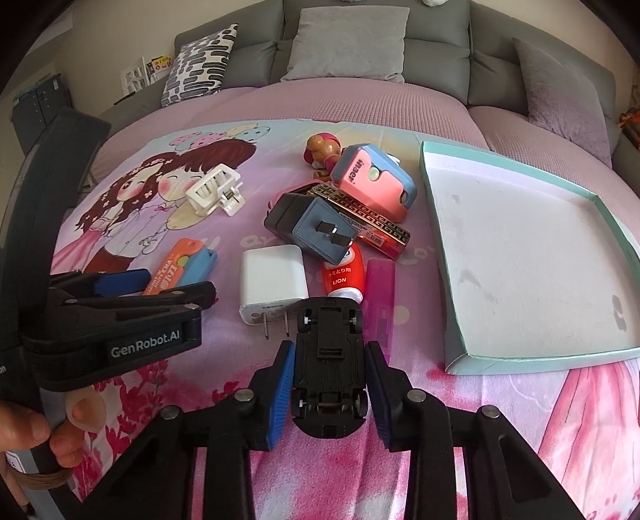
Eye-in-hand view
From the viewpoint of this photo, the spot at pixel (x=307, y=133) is 32.7 cm away.
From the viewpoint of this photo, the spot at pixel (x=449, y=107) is 48.5 cm away.
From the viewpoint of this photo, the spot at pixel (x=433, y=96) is 55.2 cm away.
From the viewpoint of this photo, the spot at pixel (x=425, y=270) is 16.6 cm away.
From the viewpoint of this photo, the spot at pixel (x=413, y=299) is 15.2 cm away.
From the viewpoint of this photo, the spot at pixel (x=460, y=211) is 19.9 cm away.
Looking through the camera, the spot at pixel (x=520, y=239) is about 17.2 cm away.
